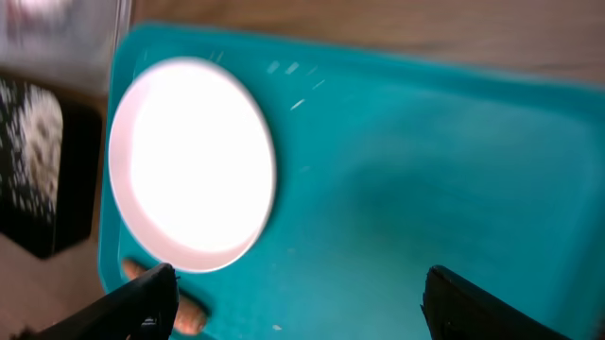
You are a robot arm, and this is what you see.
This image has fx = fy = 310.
Input: Would the hand remain short of the teal tray at x=441, y=157 following a 26 cm forward move along its axis?
Output: no
Input: Lateral offset, tool tip to the white bowl at x=192, y=156 in centimeters?
Output: 10.0 cm left
Input: How far does the hand need to go straight ahead to be even with the white bowl at x=192, y=156 in centimeters?
Output: approximately 18.8 cm
Input: Are the gripper and the teal tray at x=441, y=157 aligned to within 5 cm?
Output: no
